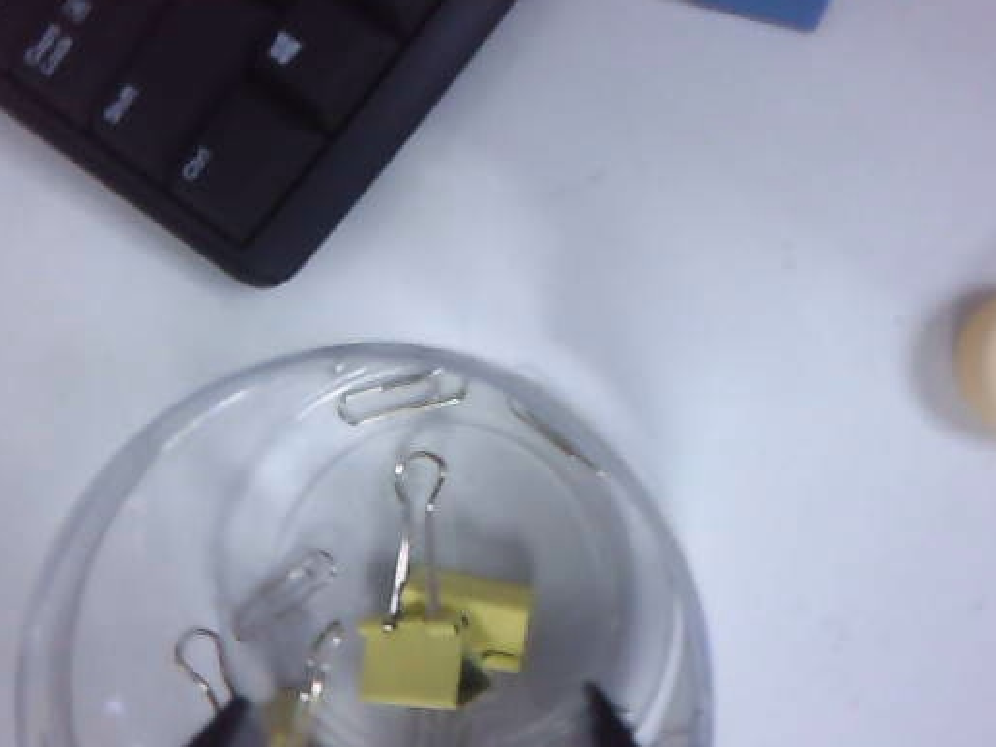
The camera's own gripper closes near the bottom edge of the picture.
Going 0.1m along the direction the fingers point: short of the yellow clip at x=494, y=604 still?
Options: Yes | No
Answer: No
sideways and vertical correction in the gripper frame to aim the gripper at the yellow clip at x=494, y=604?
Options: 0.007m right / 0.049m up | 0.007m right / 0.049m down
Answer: 0.007m right / 0.049m down
